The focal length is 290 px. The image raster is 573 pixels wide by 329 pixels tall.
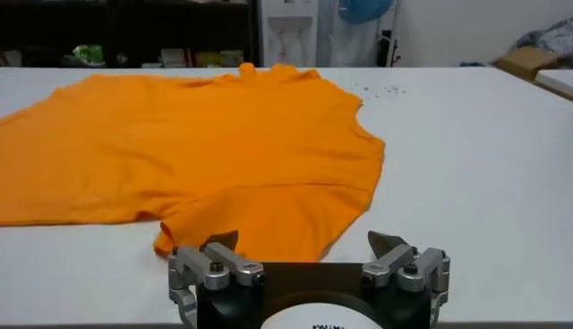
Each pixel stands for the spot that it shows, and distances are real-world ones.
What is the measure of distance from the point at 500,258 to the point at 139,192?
0.321m

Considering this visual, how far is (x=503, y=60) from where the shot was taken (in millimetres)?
1915

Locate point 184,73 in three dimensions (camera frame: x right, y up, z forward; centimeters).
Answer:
(-23.1, 20.2, 64.3)

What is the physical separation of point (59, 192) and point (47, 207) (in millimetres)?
22

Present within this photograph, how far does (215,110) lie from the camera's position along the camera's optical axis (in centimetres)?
46.5

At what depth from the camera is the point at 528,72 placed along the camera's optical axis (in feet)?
5.680

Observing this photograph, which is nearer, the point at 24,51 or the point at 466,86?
the point at 466,86

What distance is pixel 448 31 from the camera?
6.415ft

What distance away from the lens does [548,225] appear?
0.841 feet

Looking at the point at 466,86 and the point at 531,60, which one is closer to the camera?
the point at 466,86

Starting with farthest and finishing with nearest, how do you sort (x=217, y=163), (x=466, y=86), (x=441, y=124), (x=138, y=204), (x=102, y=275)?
(x=466, y=86) → (x=441, y=124) → (x=217, y=163) → (x=138, y=204) → (x=102, y=275)

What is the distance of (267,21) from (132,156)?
1.421 m

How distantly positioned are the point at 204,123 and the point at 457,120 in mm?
375

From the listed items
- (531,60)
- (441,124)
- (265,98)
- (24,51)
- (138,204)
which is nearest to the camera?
(138,204)

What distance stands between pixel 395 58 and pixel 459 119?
1.776m

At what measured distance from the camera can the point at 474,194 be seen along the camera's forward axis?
29.4 centimetres

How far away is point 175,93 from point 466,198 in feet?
1.576

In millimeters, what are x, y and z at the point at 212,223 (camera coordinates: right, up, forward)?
(-65, -49, 245)

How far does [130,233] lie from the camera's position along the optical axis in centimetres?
24.9

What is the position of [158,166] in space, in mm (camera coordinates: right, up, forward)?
(-146, -1, 327)

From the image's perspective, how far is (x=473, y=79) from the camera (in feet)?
1.977

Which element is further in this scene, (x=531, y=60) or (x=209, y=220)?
(x=531, y=60)

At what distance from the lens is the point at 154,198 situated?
28.1 cm
